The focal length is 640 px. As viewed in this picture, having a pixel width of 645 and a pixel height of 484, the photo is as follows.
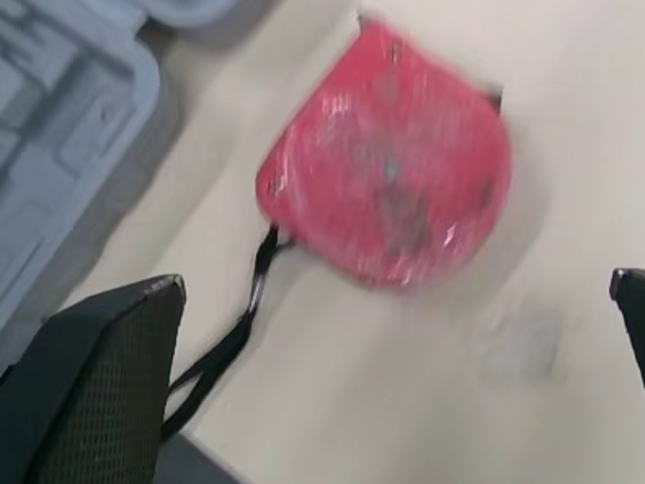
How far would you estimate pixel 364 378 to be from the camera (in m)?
0.166

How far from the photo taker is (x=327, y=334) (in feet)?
0.558

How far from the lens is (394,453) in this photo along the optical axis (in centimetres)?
16.2

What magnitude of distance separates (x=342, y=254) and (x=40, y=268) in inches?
3.04

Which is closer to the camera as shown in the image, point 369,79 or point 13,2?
point 369,79

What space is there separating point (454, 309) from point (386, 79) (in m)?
0.061

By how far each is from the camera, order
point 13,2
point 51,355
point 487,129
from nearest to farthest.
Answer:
point 51,355 → point 487,129 → point 13,2

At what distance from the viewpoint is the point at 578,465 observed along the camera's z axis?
153 millimetres

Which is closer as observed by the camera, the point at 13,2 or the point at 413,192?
the point at 413,192

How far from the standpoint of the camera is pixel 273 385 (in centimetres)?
17.0

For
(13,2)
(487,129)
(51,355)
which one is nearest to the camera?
(51,355)

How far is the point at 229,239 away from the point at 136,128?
0.125 feet

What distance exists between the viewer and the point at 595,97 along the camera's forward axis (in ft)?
0.549

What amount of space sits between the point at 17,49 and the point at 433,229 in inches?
5.11

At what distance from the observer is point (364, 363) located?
0.167 m

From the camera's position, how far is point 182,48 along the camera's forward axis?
18.6cm

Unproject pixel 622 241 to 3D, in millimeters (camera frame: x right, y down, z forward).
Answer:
(76, 0, 160)

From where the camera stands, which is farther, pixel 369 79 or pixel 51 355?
pixel 369 79

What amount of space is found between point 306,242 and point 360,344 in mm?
30

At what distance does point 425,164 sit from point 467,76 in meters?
0.033

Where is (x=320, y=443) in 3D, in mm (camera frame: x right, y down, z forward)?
(0, 51, 165)

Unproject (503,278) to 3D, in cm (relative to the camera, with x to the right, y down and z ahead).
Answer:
(4.7, 0.9, 16.4)

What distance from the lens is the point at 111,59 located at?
0.176 metres
